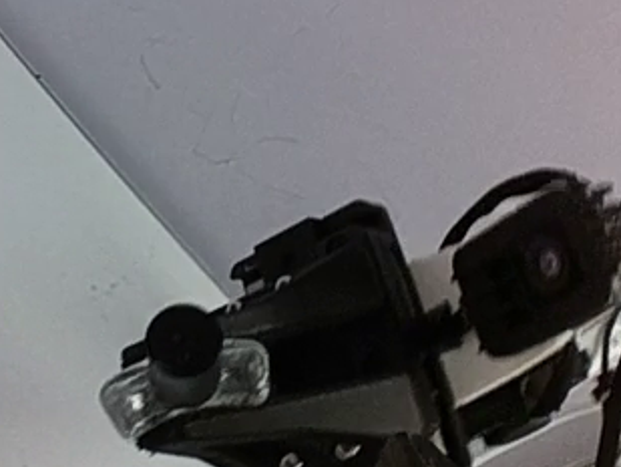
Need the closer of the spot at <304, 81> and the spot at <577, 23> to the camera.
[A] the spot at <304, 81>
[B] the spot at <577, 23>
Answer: B
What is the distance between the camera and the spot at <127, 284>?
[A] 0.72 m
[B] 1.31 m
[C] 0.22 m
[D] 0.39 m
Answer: A
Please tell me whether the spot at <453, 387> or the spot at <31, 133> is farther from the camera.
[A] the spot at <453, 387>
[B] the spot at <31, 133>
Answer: B
